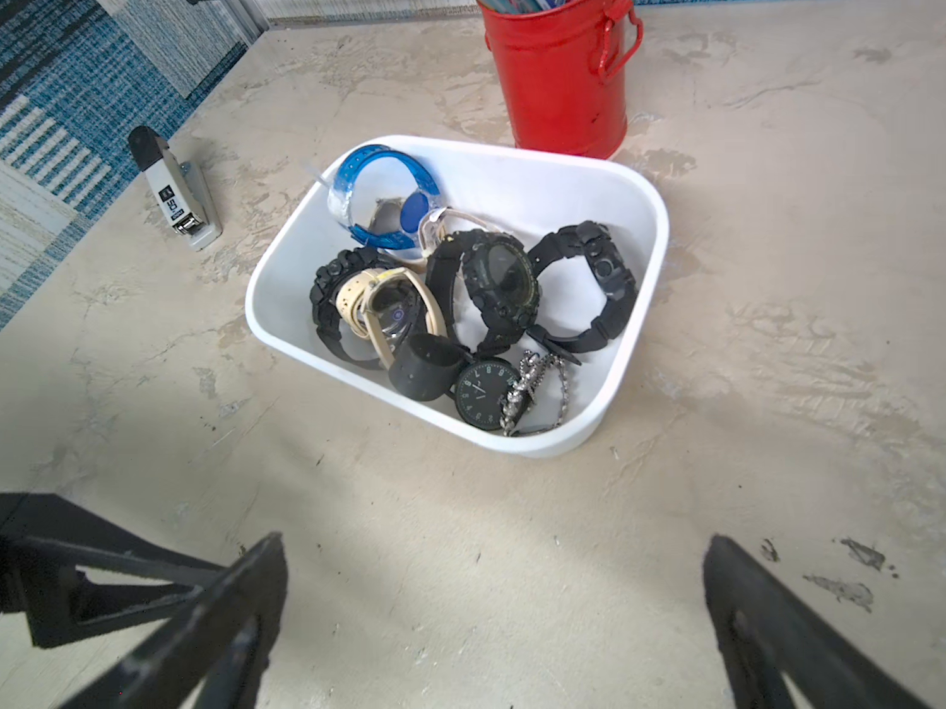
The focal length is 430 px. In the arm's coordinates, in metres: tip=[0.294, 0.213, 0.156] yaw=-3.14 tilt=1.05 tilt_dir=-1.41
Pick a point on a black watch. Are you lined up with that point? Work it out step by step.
Black watch: pixel (487, 255)
Where the gripper would land if lowered straight down: (572, 595)
Offset right in the image ≈ -0.025 m
Offset up in the image ≈ 0.147 m
Image right, in the arm's axes = (cos(yaw), sin(yaw)) = (cos(-3.14), sin(-3.14)) = (-1.000, -0.002)
Image up, in the arm's axes = (-sin(yaw), cos(yaw)) = (0.002, -1.000)
Move = offset right × image right + offset up × image up = -0.025 × (-1.000, -0.002) + 0.147 × (0.002, -1.000) = (0.025, -0.147) m
New position = tip + move = (0.294, 0.213) + (0.025, -0.147) = (0.319, 0.066) m
Distance to move = √(0.025² + (-0.147)²) = 0.149 m
Lined up (within 0.02 m)? 0.149 ≥ 0.02, so no
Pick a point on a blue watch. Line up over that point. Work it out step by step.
Blue watch: pixel (424, 200)
Where the gripper would land if lowered straight down: (572, 595)
Offset right in the image ≈ -0.088 m
Offset up in the image ≈ 0.242 m
Image right, in the arm's axes = (cos(yaw), sin(yaw)) = (cos(-3.14), sin(-3.14)) = (-1.000, -0.002)
Image up, in the arm's axes = (-sin(yaw), cos(yaw)) = (0.002, -1.000)
Move = offset right × image right + offset up × image up = -0.088 × (-1.000, -0.002) + 0.242 × (0.002, -1.000) = (0.088, -0.242) m
New position = tip + move = (0.294, 0.213) + (0.088, -0.242) = (0.382, -0.029) m
Distance to move = √(0.088² + (-0.242)²) = 0.258 m
Already lined up (within 0.02 m)? 0.258 ≥ 0.02, so no
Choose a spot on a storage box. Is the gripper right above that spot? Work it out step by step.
Storage box: pixel (538, 192)
Where the gripper would land if lowered straight down: (572, 595)
Offset right in the image ≈ 0.000 m
Offset up in the image ≈ 0.216 m
Image right, in the arm's axes = (cos(yaw), sin(yaw)) = (cos(-3.14), sin(-3.14)) = (-1.000, -0.002)
Image up, in the arm's axes = (-sin(yaw), cos(yaw)) = (0.002, -1.000)
Move = offset right × image right + offset up × image up = 0.000 × (-1.000, -0.002) + 0.216 × (0.002, -1.000) = (0.000, -0.216) m
New position = tip + move = (0.294, 0.213) + (0.000, -0.216) = (0.294, -0.003) m
Distance to move = √(0.000² + (-0.216)²) = 0.216 m
Lined up (within 0.02 m)? 0.216 ≥ 0.02, so no
